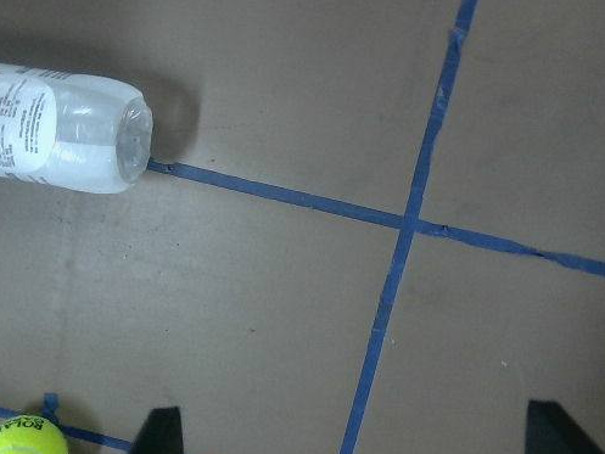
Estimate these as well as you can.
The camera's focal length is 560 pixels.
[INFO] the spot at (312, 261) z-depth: 41.3 centimetres.
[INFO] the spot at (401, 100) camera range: 37.7 centimetres.
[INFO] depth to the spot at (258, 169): 40.2 centimetres.
